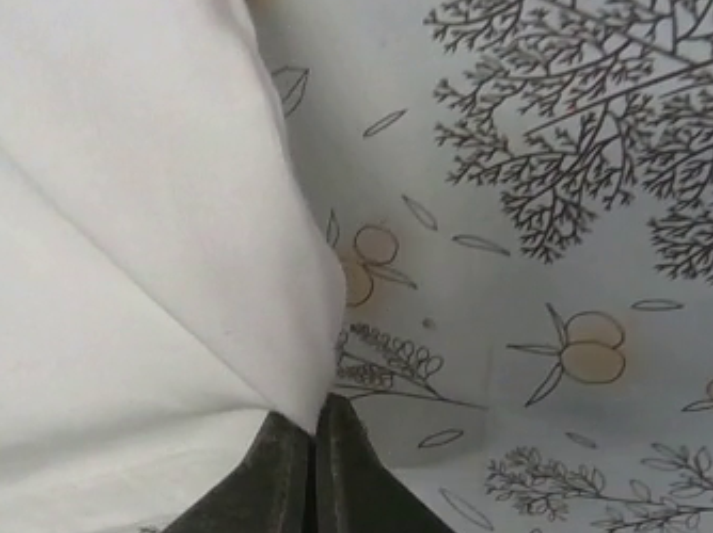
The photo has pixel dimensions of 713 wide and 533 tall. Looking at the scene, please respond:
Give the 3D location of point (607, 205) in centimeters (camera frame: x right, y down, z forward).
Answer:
(4.0, -1.0, 13.6)

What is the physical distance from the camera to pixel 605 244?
139 mm

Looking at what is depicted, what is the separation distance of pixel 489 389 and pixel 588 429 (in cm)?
1.9

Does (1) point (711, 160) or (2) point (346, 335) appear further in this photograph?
(2) point (346, 335)

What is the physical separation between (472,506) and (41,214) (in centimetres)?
11.2

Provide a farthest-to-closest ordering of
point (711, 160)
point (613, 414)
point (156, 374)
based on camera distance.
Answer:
point (156, 374), point (613, 414), point (711, 160)

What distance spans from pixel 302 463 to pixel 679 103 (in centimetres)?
7.5

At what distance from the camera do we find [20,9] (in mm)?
156

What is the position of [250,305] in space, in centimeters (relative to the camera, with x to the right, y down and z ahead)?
(-2.1, 0.8, 16.2)

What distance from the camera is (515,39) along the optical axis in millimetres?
129

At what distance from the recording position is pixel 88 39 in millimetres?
153

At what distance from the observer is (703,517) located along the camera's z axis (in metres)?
0.16

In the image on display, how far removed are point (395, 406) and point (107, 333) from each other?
6.8cm

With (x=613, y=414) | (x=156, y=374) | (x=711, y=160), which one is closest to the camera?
(x=711, y=160)

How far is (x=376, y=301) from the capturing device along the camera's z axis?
0.526 feet

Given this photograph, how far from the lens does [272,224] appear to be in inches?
5.99

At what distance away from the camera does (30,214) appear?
182 mm

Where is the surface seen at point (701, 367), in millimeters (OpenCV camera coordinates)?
(58, 17, 143)

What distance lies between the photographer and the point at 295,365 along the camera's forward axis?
0.503 ft

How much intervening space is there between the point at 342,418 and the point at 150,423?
0.270 ft

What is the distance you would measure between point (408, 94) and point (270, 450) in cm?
6.3

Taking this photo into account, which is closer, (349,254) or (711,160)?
(711,160)
